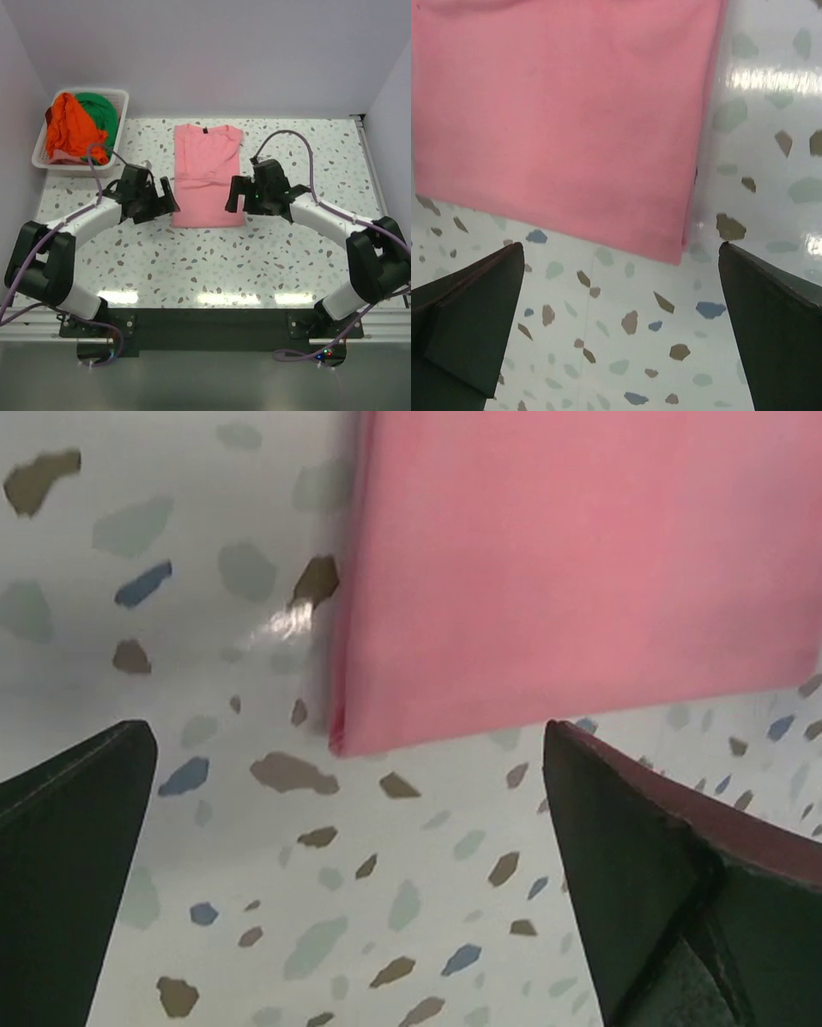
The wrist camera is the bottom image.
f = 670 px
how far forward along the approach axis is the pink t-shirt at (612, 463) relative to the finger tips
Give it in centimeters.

10.9 centimeters or so.

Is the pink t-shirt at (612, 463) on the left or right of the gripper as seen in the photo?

Going by the photo, right.

